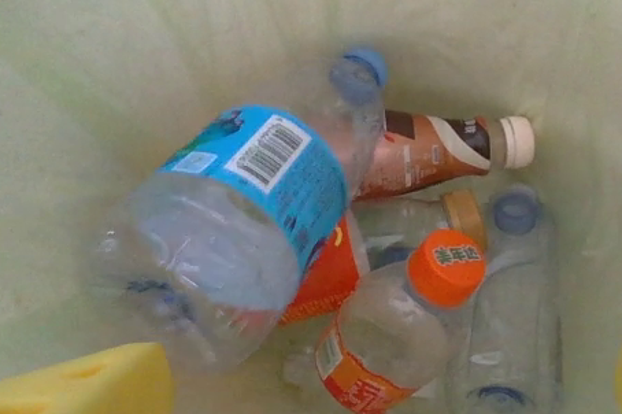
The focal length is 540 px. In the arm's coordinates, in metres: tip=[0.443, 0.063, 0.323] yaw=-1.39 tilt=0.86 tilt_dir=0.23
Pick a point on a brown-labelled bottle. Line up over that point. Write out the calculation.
Brown-labelled bottle: pixel (433, 145)
Going straight down, the gripper lands at: (413, 385)
Offset right in the image ~ 0.016 m
Offset up in the image ~ 0.132 m
Image right, in the arm's axes = (cos(yaw), sin(yaw)) = (cos(-1.39), sin(-1.39)) = (0.180, -0.984)
Image up, in the arm's axes = (-sin(yaw), cos(yaw)) = (0.984, 0.180)
Move = offset right * image right + offset up * image up = 0.016 * (0.180, -0.984) + 0.132 * (0.984, 0.180) = (0.133, 0.008) m
New position = tip + move = (0.443, 0.063) + (0.133, 0.008) = (0.576, 0.071) m
Distance to move = sqrt(0.133**2 + 0.008**2) = 0.133 m
Lined up already (within 0.02 m)? 0.133 >= 0.02, so no
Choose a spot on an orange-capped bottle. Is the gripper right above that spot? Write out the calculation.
Orange-capped bottle: pixel (392, 342)
Going straight down, the gripper lands at: (413, 385)
Offset right in the image ~ -0.007 m
Offset up in the image ~ 0.017 m
Image right, in the arm's axes = (cos(yaw), sin(yaw)) = (cos(-1.39), sin(-1.39)) = (0.180, -0.984)
Image up, in the arm's axes = (-sin(yaw), cos(yaw)) = (0.984, 0.180)
Move = offset right * image right + offset up * image up = -0.007 * (0.180, -0.984) + 0.017 * (0.984, 0.180) = (0.015, 0.010) m
New position = tip + move = (0.443, 0.063) + (0.015, 0.010) = (0.458, 0.073) m
Distance to move = sqrt(0.015**2 + 0.010**2) = 0.018 m
Lined up (within 0.02 m)? 0.018 < 0.02, so yes
